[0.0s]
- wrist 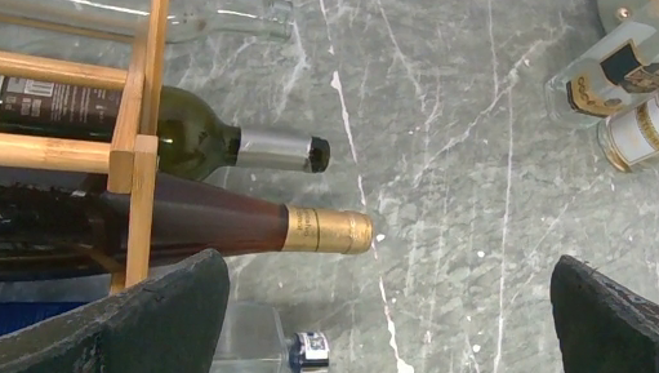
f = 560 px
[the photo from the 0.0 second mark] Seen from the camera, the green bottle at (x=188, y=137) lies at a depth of 39.7 cm.
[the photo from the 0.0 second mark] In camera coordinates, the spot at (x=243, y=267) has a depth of 47.9 cm.
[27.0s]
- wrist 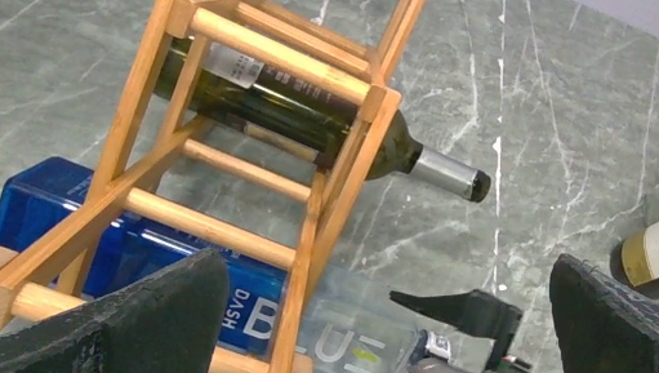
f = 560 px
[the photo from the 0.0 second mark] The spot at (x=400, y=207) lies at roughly 54.5 cm from the camera.
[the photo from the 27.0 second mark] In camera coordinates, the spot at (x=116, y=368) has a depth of 9.4 cm.
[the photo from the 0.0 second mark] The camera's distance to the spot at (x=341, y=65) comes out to 57.6 cm.
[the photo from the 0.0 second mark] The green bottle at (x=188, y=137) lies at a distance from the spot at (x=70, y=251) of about 12.1 cm.
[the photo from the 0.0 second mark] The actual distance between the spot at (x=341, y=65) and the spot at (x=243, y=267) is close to 23.1 cm.
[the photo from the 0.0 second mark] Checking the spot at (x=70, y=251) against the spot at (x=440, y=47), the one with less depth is the spot at (x=70, y=251).
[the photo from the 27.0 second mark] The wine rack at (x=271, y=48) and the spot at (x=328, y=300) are 17.3 cm apart.
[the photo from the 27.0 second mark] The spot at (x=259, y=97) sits 42.9 cm from the camera.
